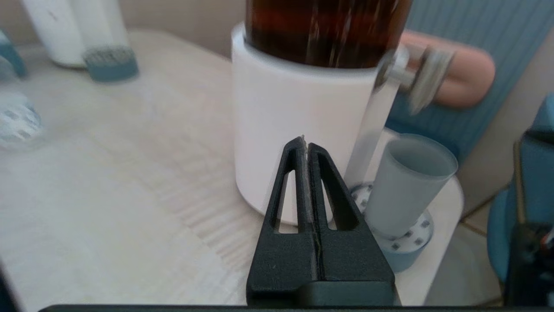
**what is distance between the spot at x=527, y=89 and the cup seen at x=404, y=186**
about 36.7 inches

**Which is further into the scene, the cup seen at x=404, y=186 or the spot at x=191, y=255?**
the spot at x=191, y=255

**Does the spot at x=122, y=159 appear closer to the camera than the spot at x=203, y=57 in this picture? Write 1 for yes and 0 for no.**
1

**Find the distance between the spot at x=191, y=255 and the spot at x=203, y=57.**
about 29.4 inches

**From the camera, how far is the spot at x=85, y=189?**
about 17.8 inches

